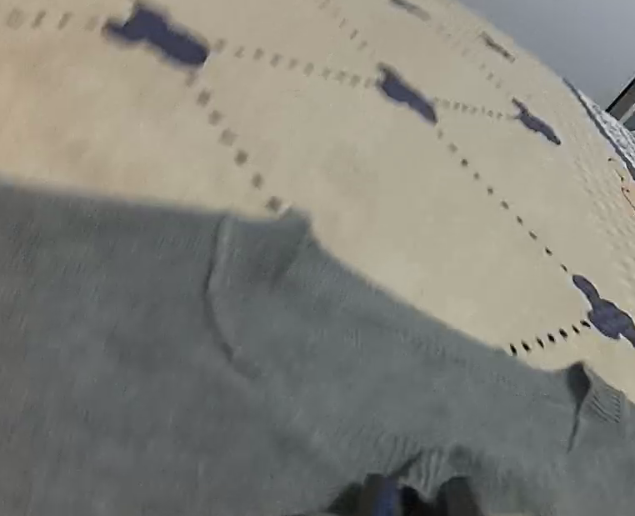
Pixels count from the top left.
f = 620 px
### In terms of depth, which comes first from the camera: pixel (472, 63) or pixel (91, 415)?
pixel (91, 415)

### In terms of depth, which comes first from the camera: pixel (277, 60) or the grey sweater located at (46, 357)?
grey sweater located at (46, 357)

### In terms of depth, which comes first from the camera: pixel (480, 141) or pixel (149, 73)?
pixel (149, 73)

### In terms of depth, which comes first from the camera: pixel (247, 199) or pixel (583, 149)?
pixel (247, 199)

